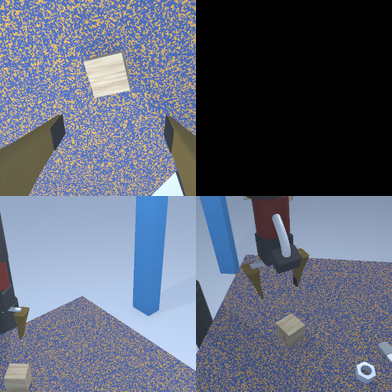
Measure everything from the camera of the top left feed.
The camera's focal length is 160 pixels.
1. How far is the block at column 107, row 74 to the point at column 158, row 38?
0.102 meters
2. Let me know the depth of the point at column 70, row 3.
0.250 meters
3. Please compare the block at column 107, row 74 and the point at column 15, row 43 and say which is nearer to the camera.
The block at column 107, row 74
